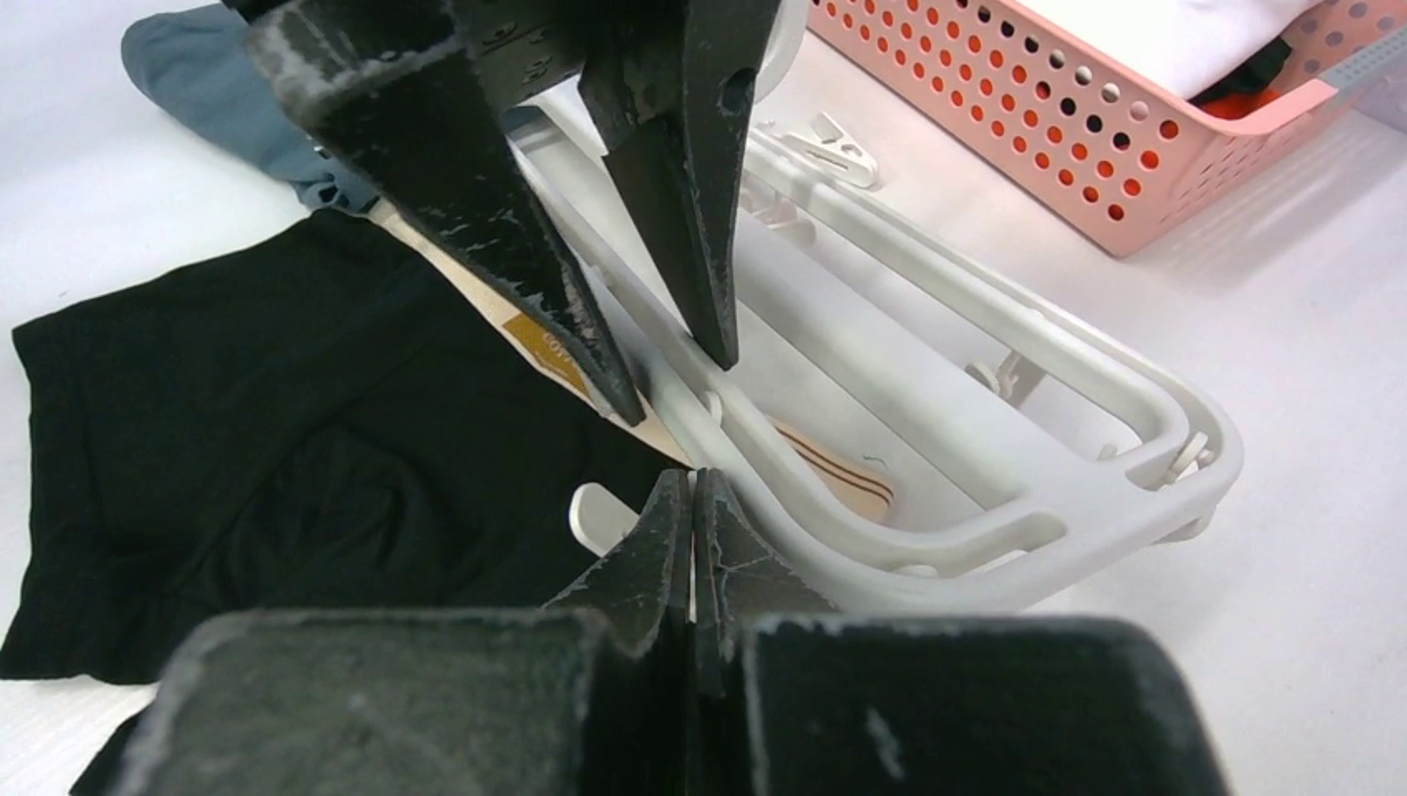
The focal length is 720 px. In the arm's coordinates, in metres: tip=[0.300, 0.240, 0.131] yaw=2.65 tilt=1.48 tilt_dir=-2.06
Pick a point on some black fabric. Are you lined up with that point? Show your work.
Black fabric: at (309, 448)
Spot straight below the gripper: (682, 638)
Offset right in the picture ≈ -0.148 m
Offset up in the picture ≈ 0.071 m
Picture right, in the arm's axes = (cos(yaw), sin(yaw)) = (cos(2.65), sin(2.65)) = (-0.882, 0.472)
Picture up, in the arm's axes = (-sin(yaw), cos(yaw)) = (-0.472, -0.882)
Move = offset right × picture right + offset up × picture up = -0.148 × (-0.882, 0.472) + 0.071 × (-0.472, -0.882) = (0.097, -0.132) m
Target = tip + move = (0.300, 0.240) + (0.097, -0.132) = (0.397, 0.108) m
Length of the move = √(0.097² + (-0.132)²) = 0.164 m
Lined up (within 0.02 m)? 0.164 ≥ 0.02, so no
